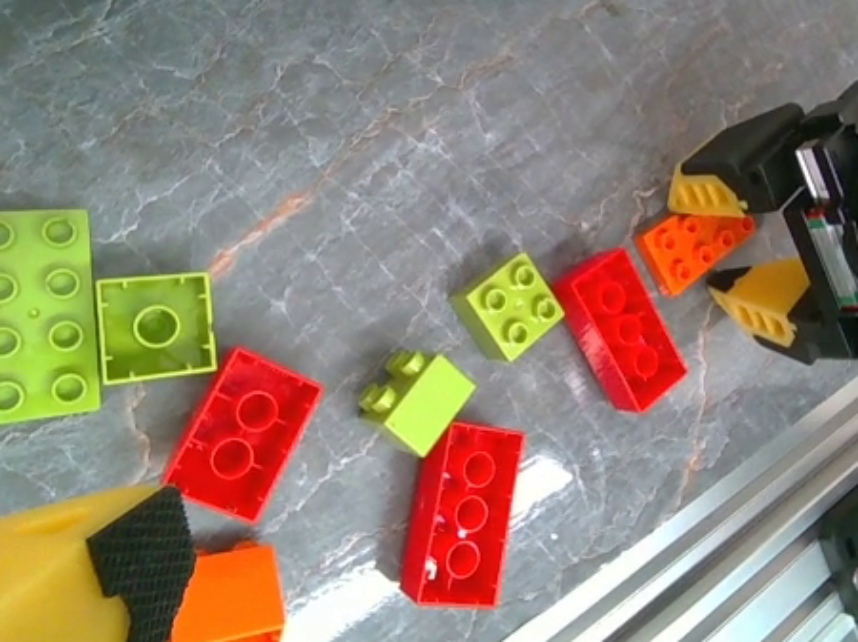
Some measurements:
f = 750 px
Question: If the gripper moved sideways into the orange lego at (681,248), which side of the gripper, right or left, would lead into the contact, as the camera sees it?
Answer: right

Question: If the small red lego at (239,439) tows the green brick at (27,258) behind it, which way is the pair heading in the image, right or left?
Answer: right

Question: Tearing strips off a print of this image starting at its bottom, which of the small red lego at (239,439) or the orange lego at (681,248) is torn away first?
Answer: the small red lego

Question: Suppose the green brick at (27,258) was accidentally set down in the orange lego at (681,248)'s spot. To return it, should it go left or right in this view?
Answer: left

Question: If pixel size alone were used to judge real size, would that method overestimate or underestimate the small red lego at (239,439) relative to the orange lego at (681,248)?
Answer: overestimate

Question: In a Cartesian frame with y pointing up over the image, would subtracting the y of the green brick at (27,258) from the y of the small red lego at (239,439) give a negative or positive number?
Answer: negative

